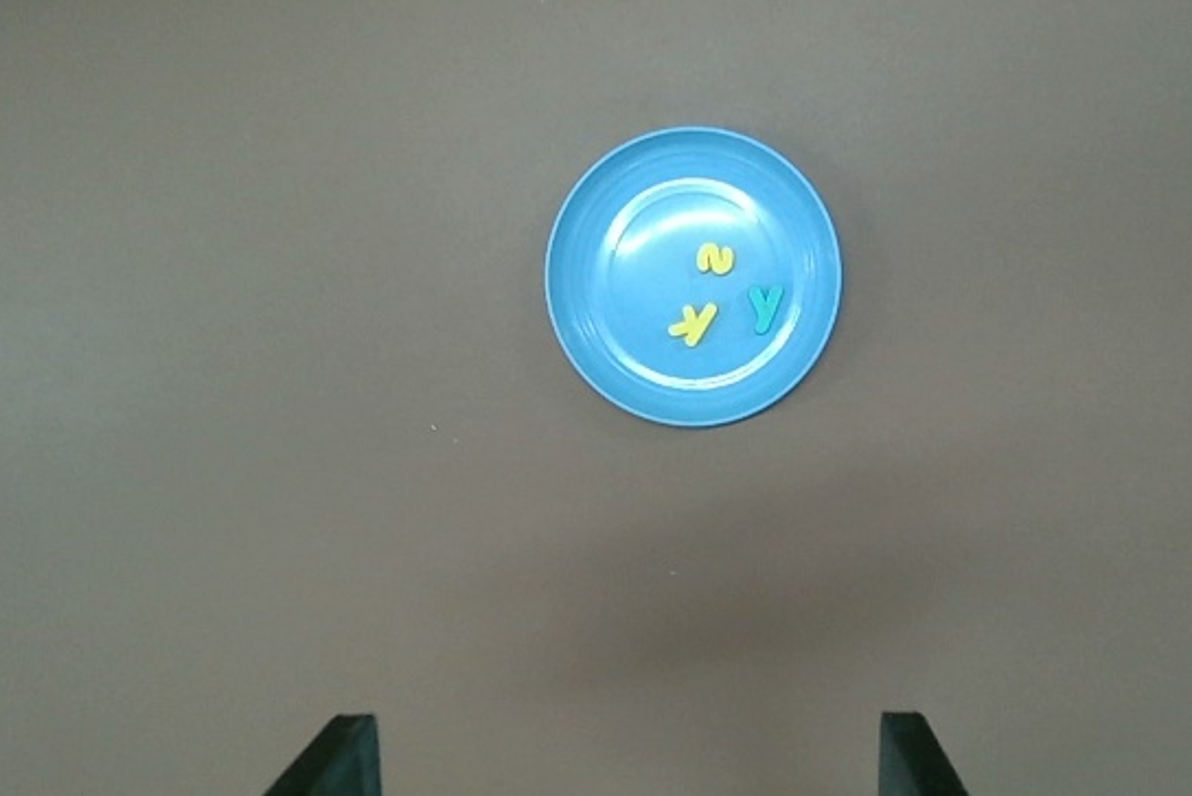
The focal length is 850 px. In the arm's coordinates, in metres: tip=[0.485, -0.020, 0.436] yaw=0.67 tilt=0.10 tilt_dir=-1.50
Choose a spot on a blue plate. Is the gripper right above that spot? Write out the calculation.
Blue plate: at (691, 279)
Going straight down, the gripper lands at: (708, 393)
Error right in the image ~ -0.010 m
Error up in the image ~ 0.077 m
Image right, in the arm's axes = (cos(yaw), sin(yaw)) = (cos(0.67), sin(0.67)) = (0.784, 0.621)
Image up, in the arm's axes = (-sin(yaw), cos(yaw)) = (-0.621, 0.784)
Move = error right * image right + error up * image up = -0.010 * (0.784, 0.621) + 0.077 * (-0.621, 0.784) = (-0.056, 0.054) m
Target = tip + move = (0.485, -0.020) + (-0.056, 0.054) = (0.429, 0.034) m
Distance to move = sqrt((-0.056)**2 + 0.054**2) = 0.078 m
Lined up (within 0.02 m)? 0.078 >= 0.02, so no
